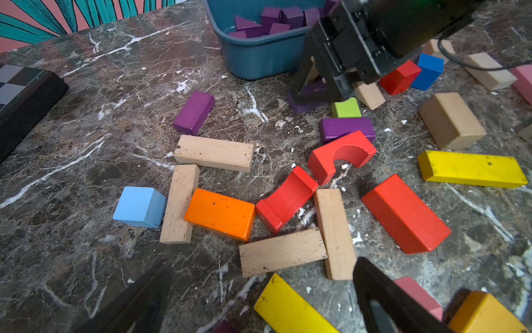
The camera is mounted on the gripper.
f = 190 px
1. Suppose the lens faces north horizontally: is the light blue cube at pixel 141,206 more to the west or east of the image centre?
west
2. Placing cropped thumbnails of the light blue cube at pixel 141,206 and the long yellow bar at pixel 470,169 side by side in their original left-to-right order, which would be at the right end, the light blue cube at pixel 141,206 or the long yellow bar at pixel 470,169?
the long yellow bar
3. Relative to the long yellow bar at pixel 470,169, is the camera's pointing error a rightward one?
no
